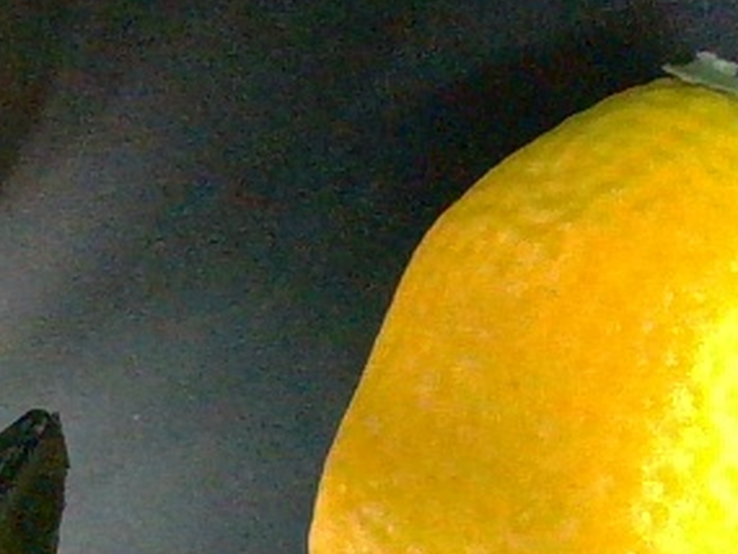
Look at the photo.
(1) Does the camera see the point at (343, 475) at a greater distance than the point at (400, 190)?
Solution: No.
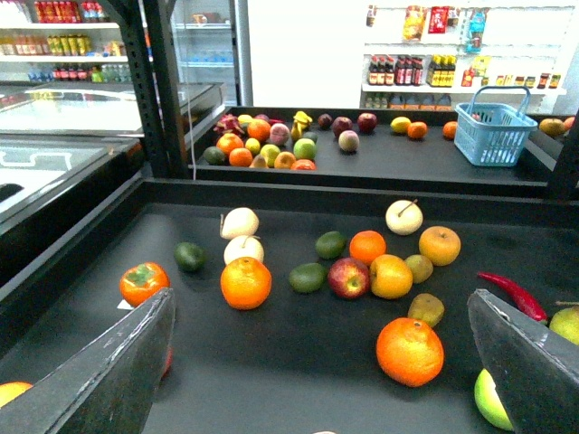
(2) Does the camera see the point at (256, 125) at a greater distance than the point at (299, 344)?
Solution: Yes.
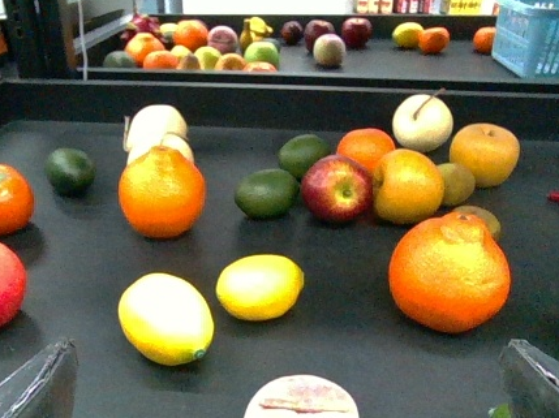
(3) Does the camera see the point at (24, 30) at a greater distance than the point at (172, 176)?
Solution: Yes.
